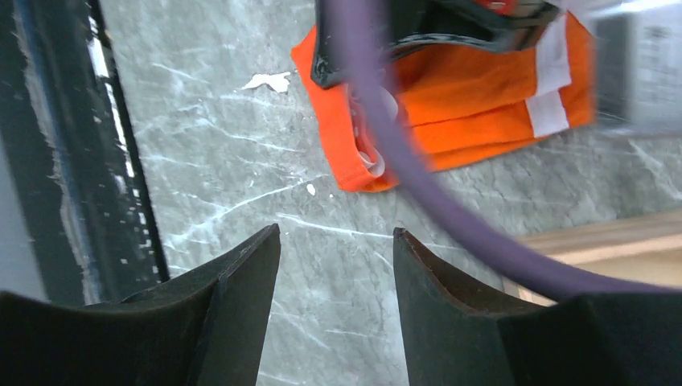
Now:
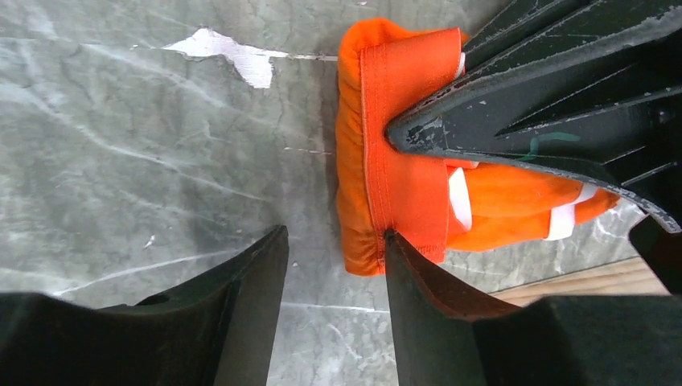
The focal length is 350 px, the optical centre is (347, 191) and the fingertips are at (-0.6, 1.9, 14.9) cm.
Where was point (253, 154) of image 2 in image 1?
[288, 126]
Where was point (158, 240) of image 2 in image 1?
[254, 182]
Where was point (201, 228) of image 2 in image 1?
[272, 173]
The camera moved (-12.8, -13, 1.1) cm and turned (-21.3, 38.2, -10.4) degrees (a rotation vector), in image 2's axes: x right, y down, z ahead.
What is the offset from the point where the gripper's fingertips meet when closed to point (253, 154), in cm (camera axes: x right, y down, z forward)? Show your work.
Match in image 1: (288, 126)
Lens distortion: small
Without the rotation = (288, 126) rotated by (21.3, -38.2, 10.4) degrees = (-53, -162)
Shift in y = -162 - 154 = -316 px
Pixels from centre = -162 - 191 = -353 px
Depth = (focal length · move down - pixels from centre · move ahead) / shift = (350 · (-13) - (-353) · 1.1) / (-316) = (-4550 - (-388.3)) / (-316) = -4161.7 / (-316) = 13.2 cm
Right of the camera = (x - centre x) · depth / focal length = (253 - 347) · 13.2 / 350 = -3.5 cm
Down from the camera = (y - centre y) · depth / focal length = (154 - 191) · 13.2 / 350 = -1.4 cm
Offset = (right, down, depth) - fingertips = (-3.5, -1.4, 13.2) - (-0.6, 1.9, 14.9) = (-2.9, -3.3, -1.7) cm
Between the fingers? no
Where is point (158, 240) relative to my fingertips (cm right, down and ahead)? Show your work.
Match in image 1: (254, 182)
Lens distortion: small
Without the rotation = (254, 182) rotated by (21.3, -38.2, 10.4) degrees = (-142, -82)
Shift in y = -82 - 240 = -322 px
Pixels from centre = -82 - 191 = -273 px
Depth = (focal length · move down - pixels from centre · move ahead) / shift = (350 · (-13) - (-273) · 1.1) / (-322) = (-4550 - (-300.3)) / (-322) = -4249.7 / (-322) = 13.2 cm
Right of the camera = (x - centre x) · depth / focal length = (158 - 347) · 13.2 / 350 = -7.1 cm
Down from the camera = (y - centre y) · depth / focal length = (240 - 191) · 13.2 / 350 = 1.8 cm
Offset = (right, down, depth) - fingertips = (-7.1, 1.8, 13.2) - (-0.6, 1.9, 14.9) = (-6.5, -0.1, -1.7) cm
Between the fingers? no
